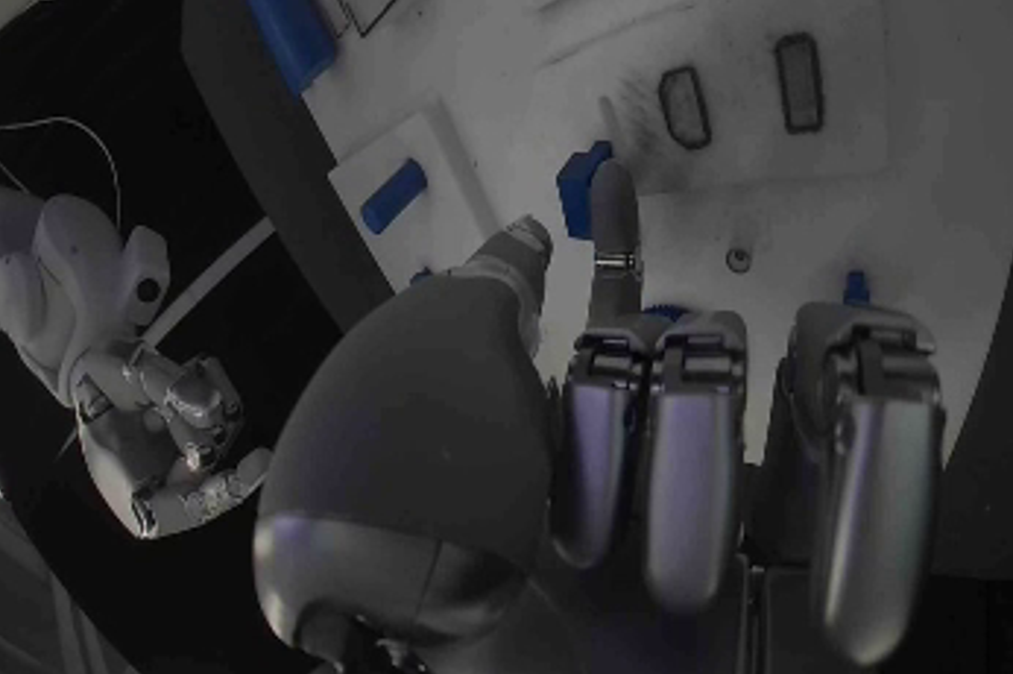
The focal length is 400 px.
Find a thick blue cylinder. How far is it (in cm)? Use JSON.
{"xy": [408, 180], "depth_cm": 20.8}
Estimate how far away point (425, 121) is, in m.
0.192
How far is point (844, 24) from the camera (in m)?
0.079
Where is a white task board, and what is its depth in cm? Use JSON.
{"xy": [452, 218], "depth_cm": 22.5}
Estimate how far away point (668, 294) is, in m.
0.186
